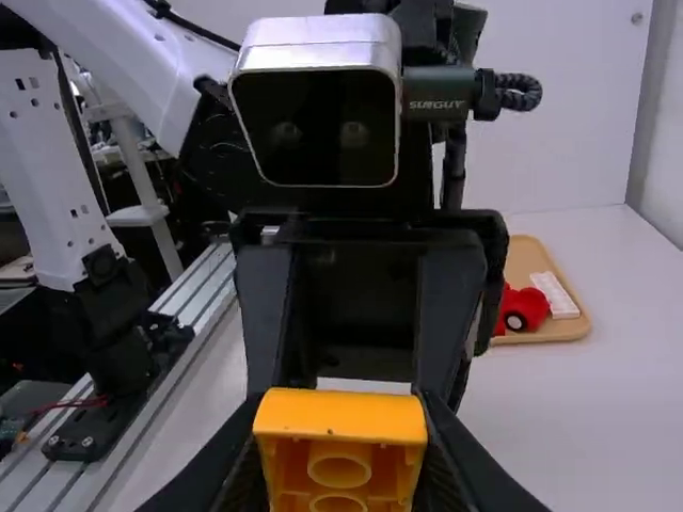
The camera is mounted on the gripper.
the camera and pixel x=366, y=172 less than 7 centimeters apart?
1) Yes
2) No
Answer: 2
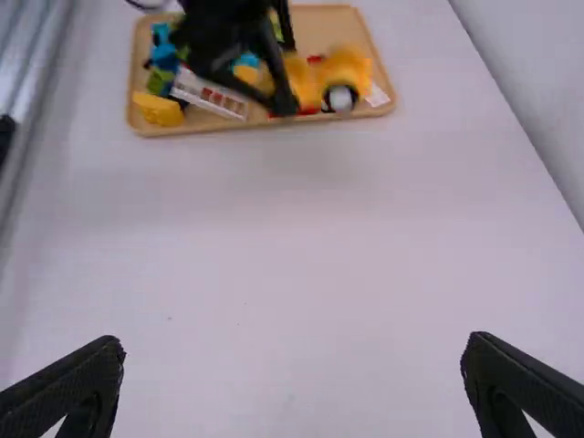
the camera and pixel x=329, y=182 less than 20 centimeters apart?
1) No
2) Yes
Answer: 1
